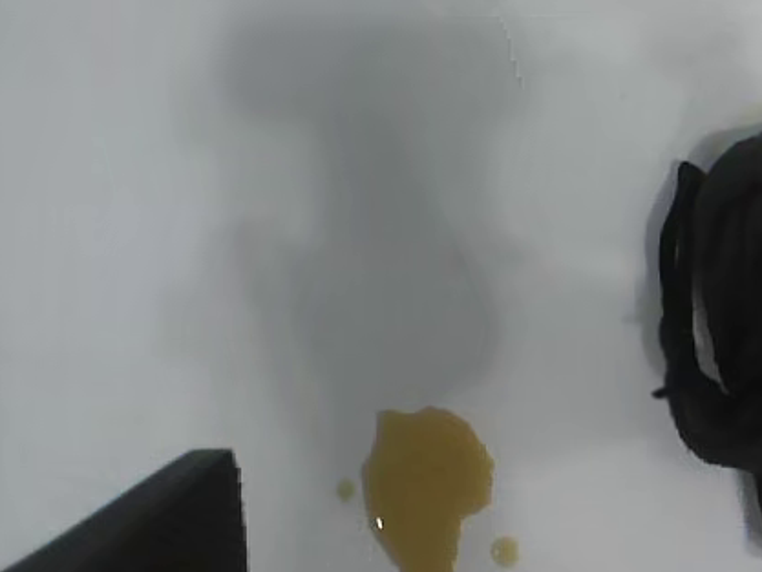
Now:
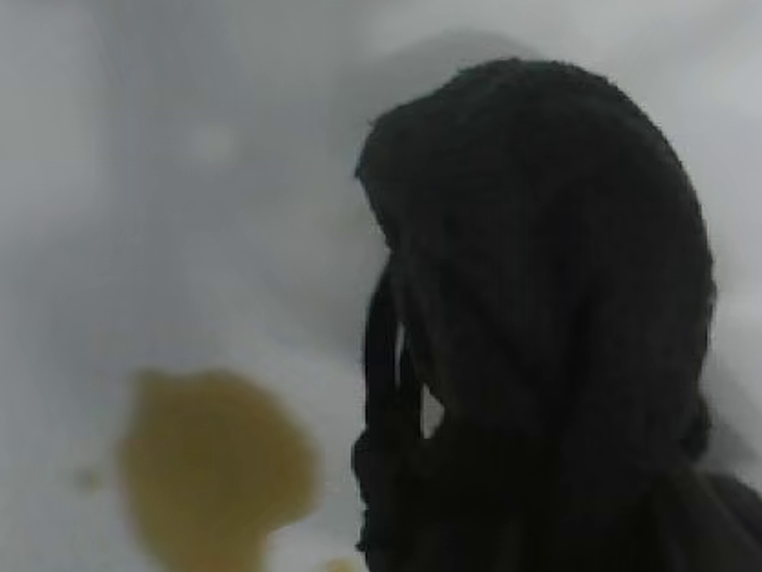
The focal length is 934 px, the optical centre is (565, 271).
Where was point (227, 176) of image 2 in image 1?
[434, 282]
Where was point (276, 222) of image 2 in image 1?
[464, 309]
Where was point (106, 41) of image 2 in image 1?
[363, 203]
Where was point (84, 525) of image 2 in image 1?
[340, 520]
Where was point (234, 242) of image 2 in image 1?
[438, 324]
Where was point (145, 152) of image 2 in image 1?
[384, 270]
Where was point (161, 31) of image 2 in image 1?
[396, 195]
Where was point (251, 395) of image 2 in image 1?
[448, 426]
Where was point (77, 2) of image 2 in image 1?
[346, 181]
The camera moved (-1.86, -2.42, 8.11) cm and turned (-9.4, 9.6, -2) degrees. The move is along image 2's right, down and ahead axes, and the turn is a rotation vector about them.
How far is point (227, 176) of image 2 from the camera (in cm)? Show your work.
Same point in image 1: (434, 282)
Lens distortion: small
Corrected for the turn = (434, 282) rotated by (9.4, -9.6, 2) degrees = (268, 117)
Parallax in y = 117 - 176 = -59 px
Pixels from centre = 117 - 271 = -154 px
Depth = (focal length * move down - pixels from centre * move ahead) / parallax = (934 * (-2.42) - (-154) * 8.11) / (-59) = (-2260.28 - (-1248.94)) / (-59) = -1011.34 / (-59) = 17.1 cm
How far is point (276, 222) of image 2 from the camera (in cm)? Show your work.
Same point in image 1: (464, 309)
Lens distortion: small
Corrected for the turn = (464, 309) rotated by (9.4, -9.6, 2) degrees = (301, 147)
Parallax in y = 147 - 222 = -75 px
Pixels from centre = 147 - 271 = -124 px
Depth = (focal length * move down - pixels from centre * move ahead) / parallax = (934 * (-2.42) - (-124) * 8.11) / (-75) = (-2260.28 - (-1005.64)) / (-75) = -1254.64 / (-75) = 16.7 cm
